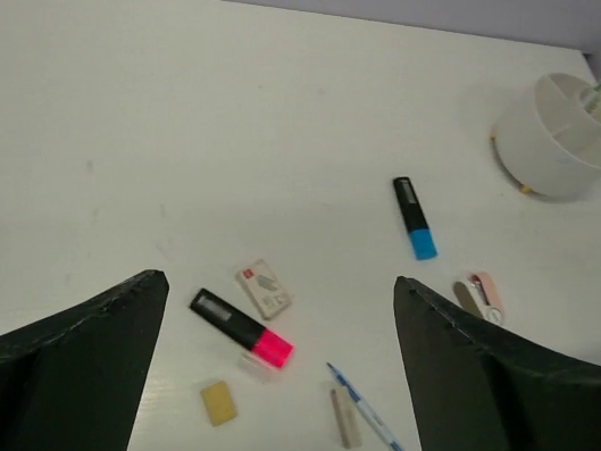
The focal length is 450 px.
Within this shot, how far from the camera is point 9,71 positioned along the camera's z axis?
0.471 m

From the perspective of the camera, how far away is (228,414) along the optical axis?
1.254 ft

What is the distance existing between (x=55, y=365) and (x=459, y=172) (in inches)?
22.88

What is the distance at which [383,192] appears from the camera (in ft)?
1.785

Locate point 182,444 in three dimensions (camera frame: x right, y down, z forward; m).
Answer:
(-0.100, 0.186, 0.372)

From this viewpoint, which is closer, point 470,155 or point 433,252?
point 433,252

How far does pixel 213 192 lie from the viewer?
47.9 centimetres

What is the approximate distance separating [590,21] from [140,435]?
89.2 centimetres

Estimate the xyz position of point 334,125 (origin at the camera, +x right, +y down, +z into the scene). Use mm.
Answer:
(43, -126, 567)

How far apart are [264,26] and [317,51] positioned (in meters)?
0.079

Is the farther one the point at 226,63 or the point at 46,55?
the point at 226,63

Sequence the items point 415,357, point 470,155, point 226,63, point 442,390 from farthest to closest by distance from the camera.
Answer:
1. point 470,155
2. point 226,63
3. point 415,357
4. point 442,390

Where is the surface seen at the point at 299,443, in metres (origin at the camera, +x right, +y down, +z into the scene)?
(-0.001, 0.198, 0.399)

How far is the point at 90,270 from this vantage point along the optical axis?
0.409 meters

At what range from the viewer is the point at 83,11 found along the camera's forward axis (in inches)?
20.91

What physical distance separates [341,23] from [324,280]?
0.398 metres

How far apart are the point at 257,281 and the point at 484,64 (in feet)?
1.742

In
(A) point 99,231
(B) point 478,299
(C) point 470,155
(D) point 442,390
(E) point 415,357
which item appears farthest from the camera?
(C) point 470,155

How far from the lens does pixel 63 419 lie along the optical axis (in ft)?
0.280

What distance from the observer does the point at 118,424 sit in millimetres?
112

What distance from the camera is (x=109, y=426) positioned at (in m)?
0.107

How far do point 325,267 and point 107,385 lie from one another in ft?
1.252

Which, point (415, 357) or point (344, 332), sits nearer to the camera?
point (415, 357)
